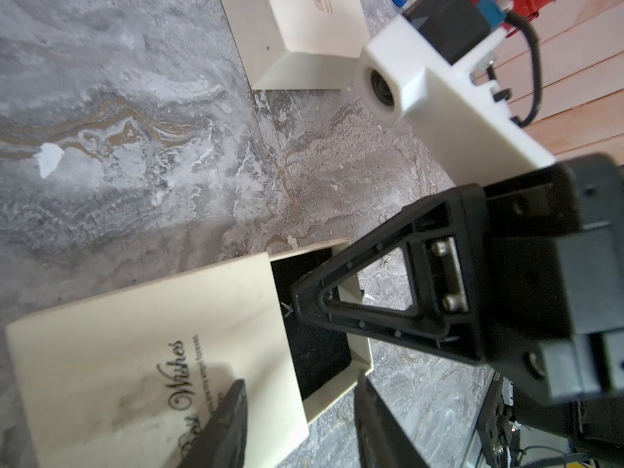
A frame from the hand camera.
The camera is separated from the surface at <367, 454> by 7.9 cm.
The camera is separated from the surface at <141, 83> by 11.8 cm.
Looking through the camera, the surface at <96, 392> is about 6.8 cm away.
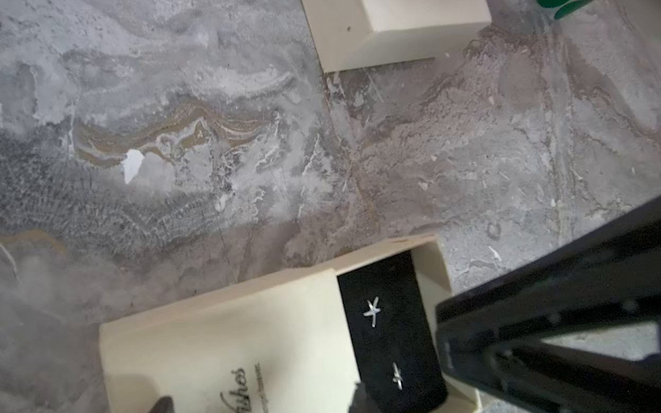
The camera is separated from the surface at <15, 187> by 10.1 cm.
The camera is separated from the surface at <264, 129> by 16.0 cm.
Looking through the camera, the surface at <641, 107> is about 40.3 cm away.
